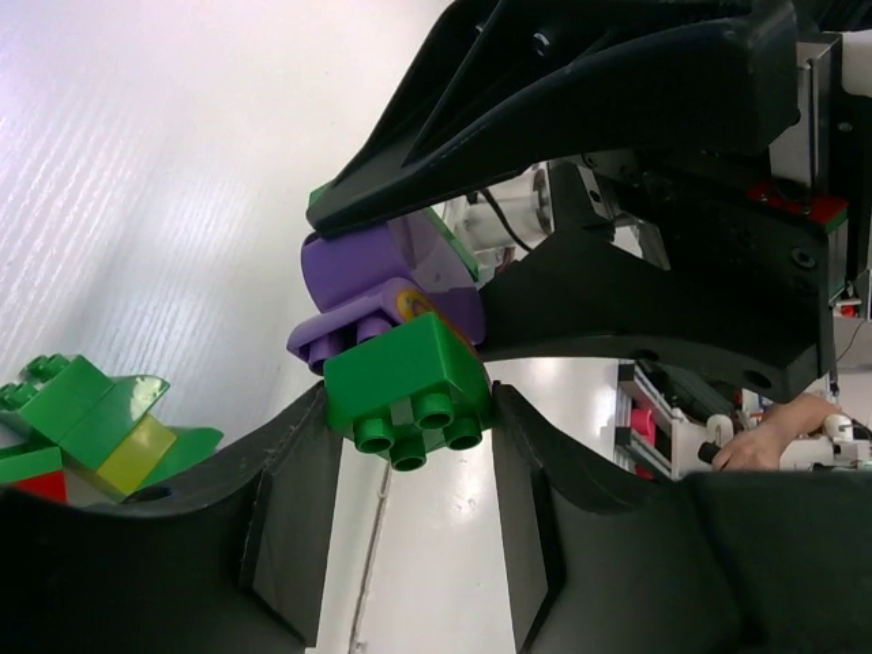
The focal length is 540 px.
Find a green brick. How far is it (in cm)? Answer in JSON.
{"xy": [406, 391], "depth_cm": 12.0}
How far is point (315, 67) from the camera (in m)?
0.384
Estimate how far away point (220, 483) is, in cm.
7.8
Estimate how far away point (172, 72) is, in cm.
29.4
